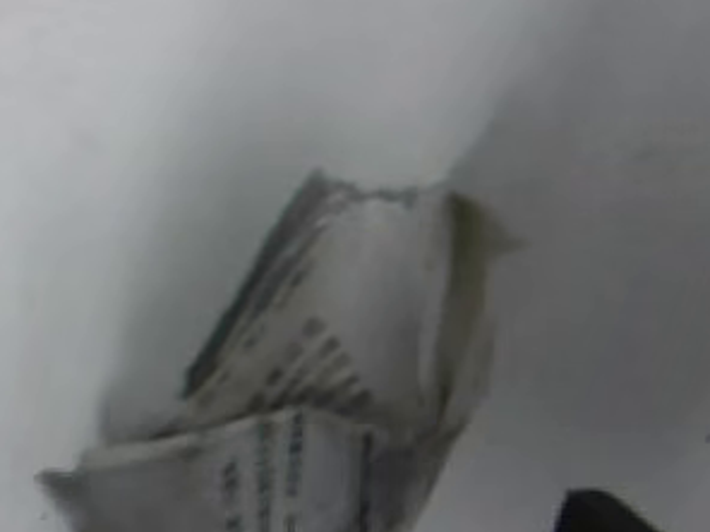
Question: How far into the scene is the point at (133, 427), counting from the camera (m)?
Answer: approx. 0.165 m

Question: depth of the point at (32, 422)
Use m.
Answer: approx. 0.164 m

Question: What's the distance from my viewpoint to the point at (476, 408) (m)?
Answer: approx. 0.167 m

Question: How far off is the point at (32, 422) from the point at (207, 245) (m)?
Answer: approx. 0.037 m

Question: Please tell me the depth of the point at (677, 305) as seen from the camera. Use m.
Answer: approx. 0.163 m

